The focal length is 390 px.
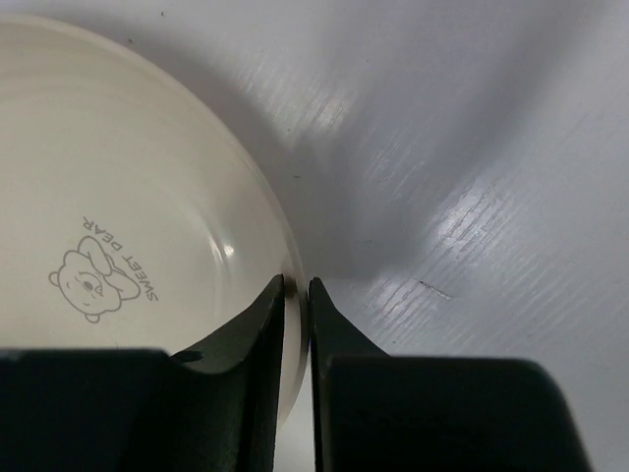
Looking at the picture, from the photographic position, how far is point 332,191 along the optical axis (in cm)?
14.1

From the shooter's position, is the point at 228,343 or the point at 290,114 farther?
the point at 290,114

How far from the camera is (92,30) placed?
0.435 feet

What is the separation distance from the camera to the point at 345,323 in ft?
0.318

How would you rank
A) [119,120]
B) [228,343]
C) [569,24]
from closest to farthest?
1. [228,343]
2. [569,24]
3. [119,120]

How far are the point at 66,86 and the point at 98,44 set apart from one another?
20mm

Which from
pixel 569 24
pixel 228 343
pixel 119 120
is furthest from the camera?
pixel 119 120

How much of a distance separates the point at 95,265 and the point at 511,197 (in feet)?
0.541

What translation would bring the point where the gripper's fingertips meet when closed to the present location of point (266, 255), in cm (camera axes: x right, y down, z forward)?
(-1.2, -1.1, 0.1)

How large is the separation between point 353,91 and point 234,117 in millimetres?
43

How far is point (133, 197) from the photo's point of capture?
14.8cm

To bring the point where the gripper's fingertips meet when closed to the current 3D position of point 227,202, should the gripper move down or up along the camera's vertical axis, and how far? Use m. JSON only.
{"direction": "up", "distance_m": 0.031}

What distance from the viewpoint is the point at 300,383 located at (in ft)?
0.569

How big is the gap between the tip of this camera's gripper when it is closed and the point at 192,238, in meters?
0.045

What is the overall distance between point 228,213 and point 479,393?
0.414 ft

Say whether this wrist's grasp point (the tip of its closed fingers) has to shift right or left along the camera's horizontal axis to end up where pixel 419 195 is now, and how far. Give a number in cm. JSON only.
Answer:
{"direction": "right", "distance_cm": 4.4}

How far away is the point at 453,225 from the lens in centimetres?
14.0

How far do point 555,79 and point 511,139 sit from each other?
0.82 inches

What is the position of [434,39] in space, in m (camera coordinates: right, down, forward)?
(0.038, -0.062, 0.119)

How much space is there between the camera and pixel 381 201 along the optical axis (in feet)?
0.460

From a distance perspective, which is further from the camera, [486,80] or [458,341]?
[458,341]

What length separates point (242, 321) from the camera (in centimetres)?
9.8

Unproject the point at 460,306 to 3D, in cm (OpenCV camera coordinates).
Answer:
(5.8, 2.7, 15.1)

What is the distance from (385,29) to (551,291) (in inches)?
4.38

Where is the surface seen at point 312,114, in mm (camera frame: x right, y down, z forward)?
(0, -43, 132)

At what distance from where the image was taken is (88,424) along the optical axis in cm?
3.0
